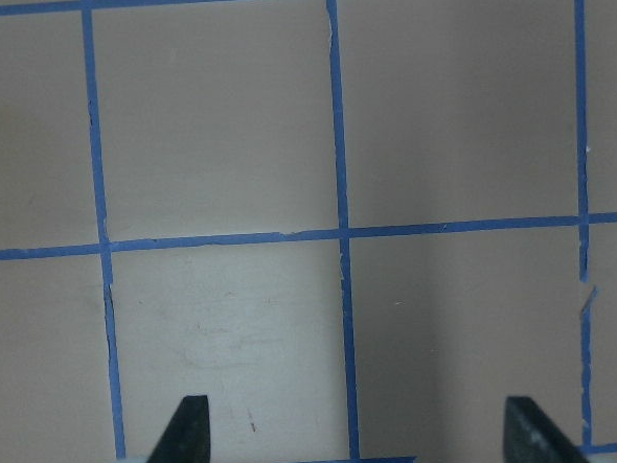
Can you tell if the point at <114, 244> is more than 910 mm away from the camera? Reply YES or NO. NO
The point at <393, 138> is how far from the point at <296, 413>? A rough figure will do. Estimated: 295 mm.
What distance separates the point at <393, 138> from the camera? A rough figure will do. Roughly 477 mm.
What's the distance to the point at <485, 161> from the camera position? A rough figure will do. The depth is 477 mm.
